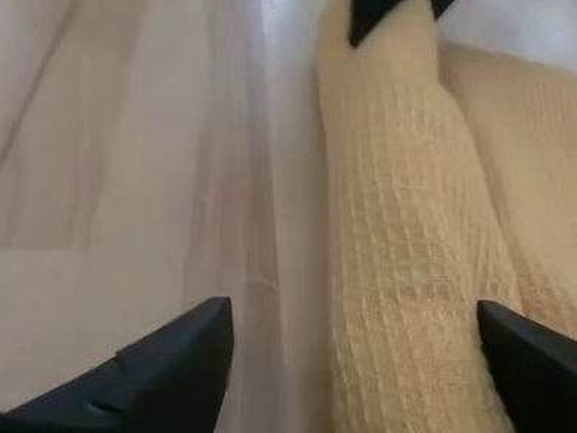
point x=97, y=21 depth estimate	16.4 cm.
distance point x=63, y=54 to point x=513, y=162	15.1 cm.
point x=238, y=420 depth (from camera)	9.7 cm.
point x=568, y=361 or point x=63, y=54 in front	Point x=568, y=361.
straight-line distance point x=97, y=21 to point x=568, y=361	16.5 cm.
point x=548, y=218 depth estimate	15.2 cm.
